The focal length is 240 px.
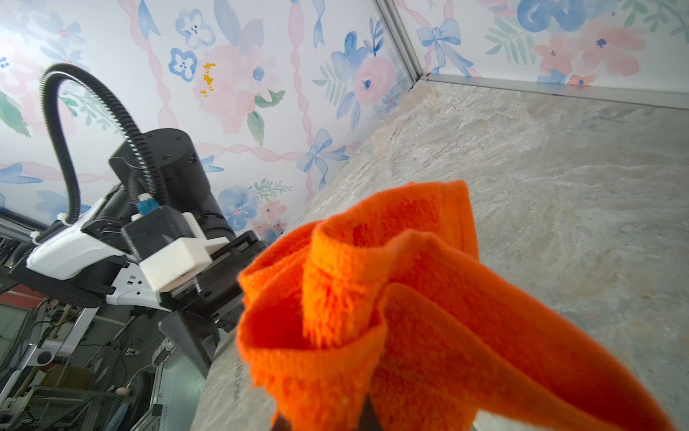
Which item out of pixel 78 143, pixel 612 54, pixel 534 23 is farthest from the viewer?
pixel 78 143

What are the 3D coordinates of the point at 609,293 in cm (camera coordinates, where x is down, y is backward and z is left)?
(8.4, -27.9, -32.5)

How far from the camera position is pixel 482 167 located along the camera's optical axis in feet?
1.496

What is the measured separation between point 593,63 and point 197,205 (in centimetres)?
63.3

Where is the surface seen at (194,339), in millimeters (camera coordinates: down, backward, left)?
(96, -200, 112)

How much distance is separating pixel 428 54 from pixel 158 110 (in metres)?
0.718

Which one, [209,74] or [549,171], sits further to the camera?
[209,74]

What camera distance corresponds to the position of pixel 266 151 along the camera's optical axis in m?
0.708

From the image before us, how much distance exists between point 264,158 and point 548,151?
0.642 m

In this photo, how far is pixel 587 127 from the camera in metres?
0.376

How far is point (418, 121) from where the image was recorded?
63.6 centimetres

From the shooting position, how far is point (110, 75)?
509 mm

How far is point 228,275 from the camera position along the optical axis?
21.9 cm

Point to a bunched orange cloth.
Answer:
[373,298]

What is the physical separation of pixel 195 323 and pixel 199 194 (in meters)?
0.120

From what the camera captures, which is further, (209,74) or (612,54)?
(209,74)

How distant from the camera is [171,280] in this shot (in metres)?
0.148

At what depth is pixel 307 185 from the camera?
81.0cm
